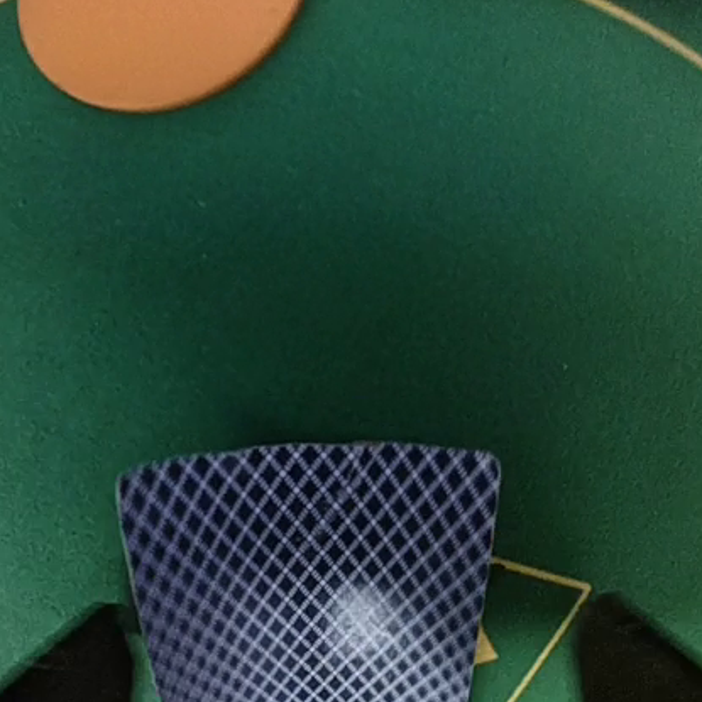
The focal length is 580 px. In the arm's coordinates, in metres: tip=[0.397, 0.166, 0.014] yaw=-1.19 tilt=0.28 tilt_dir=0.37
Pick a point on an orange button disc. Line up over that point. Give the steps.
Orange button disc: pixel (151, 27)
Spot straight below the gripper: (355, 636)
Offset right in the picture ≈ -0.029 m
Offset up in the picture ≈ 0.103 m
Picture right, in the arm's axes = (cos(yaw), sin(yaw)) = (cos(-1.19), sin(-1.19)) = (0.372, -0.928)
Picture up, in the arm's axes = (-sin(yaw), cos(yaw)) = (0.928, 0.372)
Move = offset right × picture right + offset up × picture up = -0.029 × (0.372, -0.928) + 0.103 × (0.928, 0.372) = (0.085, 0.065) m
Target = tip + move = (0.397, 0.166) + (0.085, 0.065) = (0.482, 0.231) m
Length of the move = √(0.085² + 0.065²) = 0.107 m
Already lined up (within 0.02 m)? 0.107 ≥ 0.02, so no
